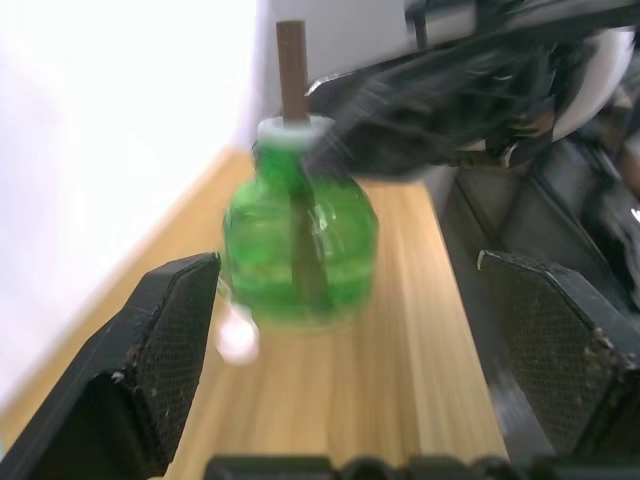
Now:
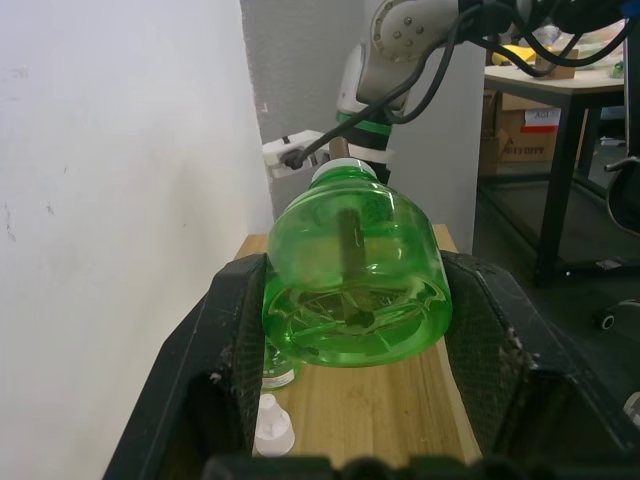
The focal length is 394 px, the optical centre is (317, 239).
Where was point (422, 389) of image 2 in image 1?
[382, 316]
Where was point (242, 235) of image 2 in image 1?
[219, 141]
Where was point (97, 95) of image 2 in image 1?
out of view
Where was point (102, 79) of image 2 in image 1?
out of view
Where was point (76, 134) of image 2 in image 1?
out of view
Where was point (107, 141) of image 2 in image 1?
out of view
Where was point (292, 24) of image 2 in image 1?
out of view
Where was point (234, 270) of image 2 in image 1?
on the gripper
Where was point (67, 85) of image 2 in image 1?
out of view
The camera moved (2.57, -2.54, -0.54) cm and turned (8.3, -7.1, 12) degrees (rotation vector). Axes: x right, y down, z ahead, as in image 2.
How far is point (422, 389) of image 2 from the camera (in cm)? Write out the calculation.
Same point in image 1: (382, 316)
Lens distortion: small
With the camera's turn undone = (382, 316) rotated by (-8.3, 7.1, -12) degrees = (459, 359)
Disparity in x = 459 − 422 = 37 px
Pixels from centre = 459 − 317 = 142 px
Depth = (focal length × move right − pixels from centre × move ahead) ÷ disparity = (394 × 2.57 − 142 × (-0.54)) ÷ 37 = (1012.58 − (-76.68)) ÷ 37 = 1089.26 ÷ 37 = 29.4 cm
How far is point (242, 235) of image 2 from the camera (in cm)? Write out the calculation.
Same point in image 1: (219, 141)
Lens distortion: small
With the camera's turn undone = (219, 141) rotated by (-8.3, 7.1, -12) degrees = (259, 218)
Disparity in x = 259 − 242 = 17 px
Pixels from centre = 259 − 317 = -58 px
Depth = (focal length × move right − pixels from centre × move ahead) ÷ disparity = (394 × 2.57 − (-58) × (-0.54)) ÷ 17 = (1012.58 − 31.32) ÷ 17 = 981.26 ÷ 17 = 57.7 cm
